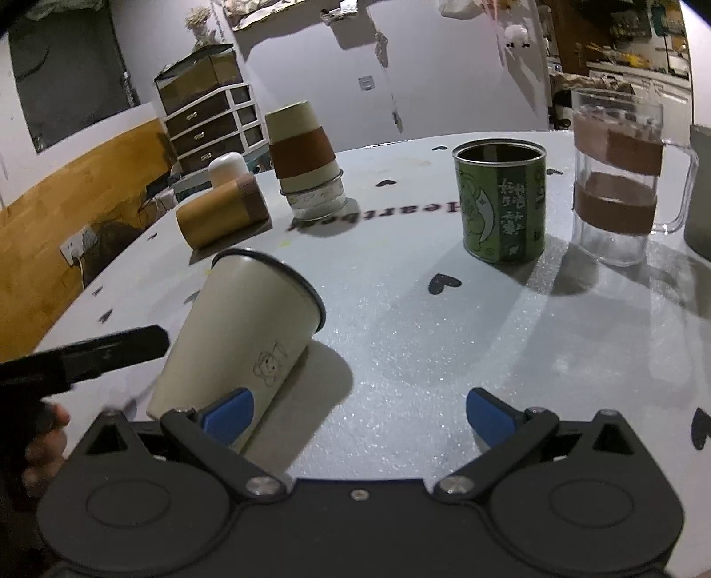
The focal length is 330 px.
[INFO] measured depth of the white table near [400, 356]: 0.19 metres
[INFO] the cream cup near [240, 329] or the green tin near [500, 200] in front: The cream cup
[INFO] farther one between the surface at [577, 196] and the surface at [331, 48]: The surface at [331, 48]
